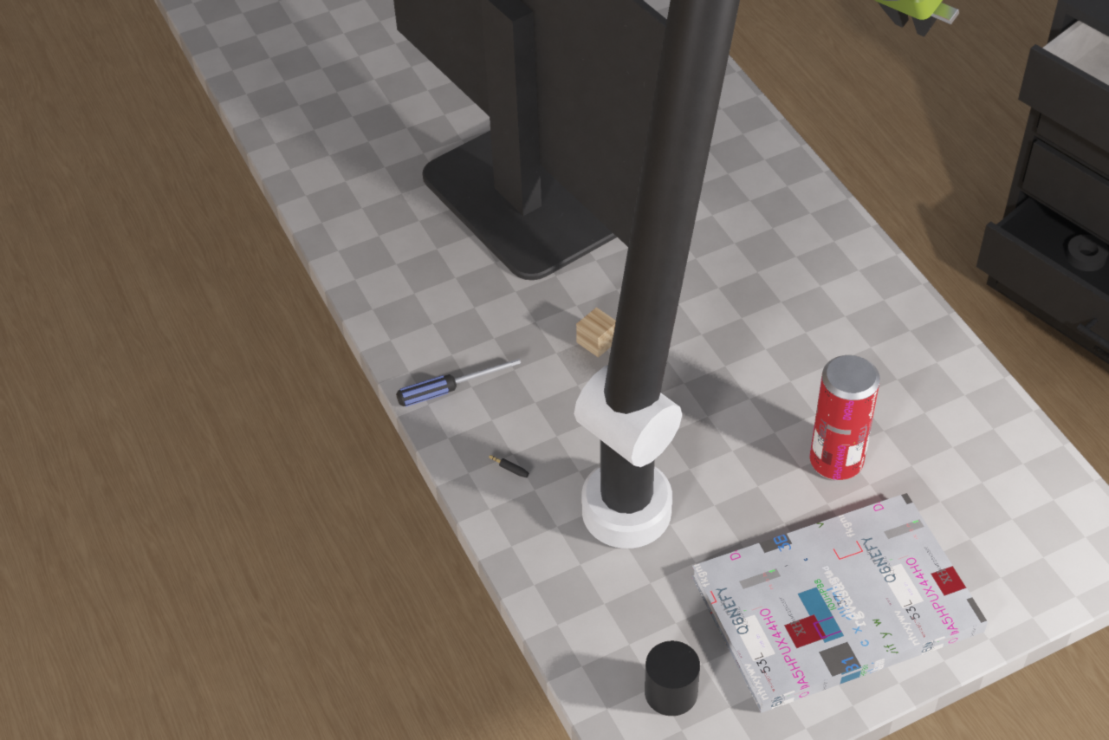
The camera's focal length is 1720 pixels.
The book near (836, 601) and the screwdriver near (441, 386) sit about 0.45 metres from each other.
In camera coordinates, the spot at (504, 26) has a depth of 1.70 metres.
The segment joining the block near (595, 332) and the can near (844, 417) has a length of 0.29 metres.
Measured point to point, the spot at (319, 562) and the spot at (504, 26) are 1.16 metres apart.
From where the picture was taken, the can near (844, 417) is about 1.58 metres away.
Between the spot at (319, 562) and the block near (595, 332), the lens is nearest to the block near (595, 332).
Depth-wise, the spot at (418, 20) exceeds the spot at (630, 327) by 0.51 metres.
